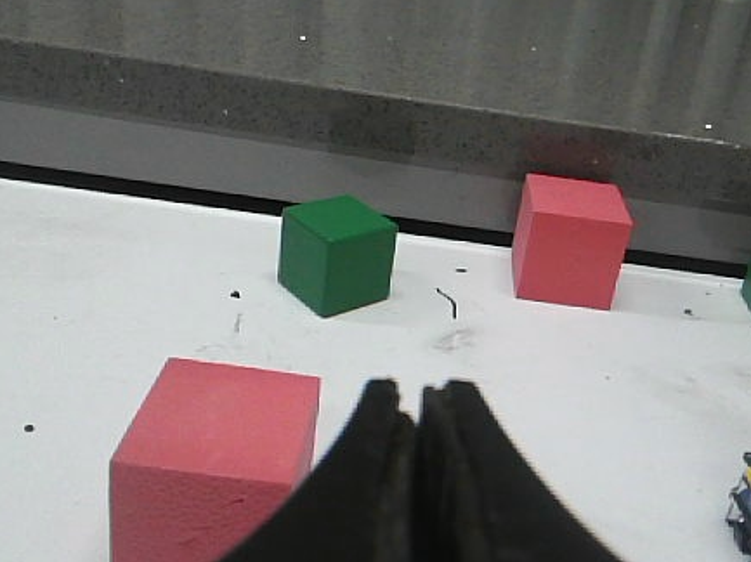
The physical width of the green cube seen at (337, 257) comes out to 6 centimeters.
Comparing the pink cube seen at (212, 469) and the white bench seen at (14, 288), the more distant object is the white bench.
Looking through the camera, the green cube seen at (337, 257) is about 46 centimeters away.
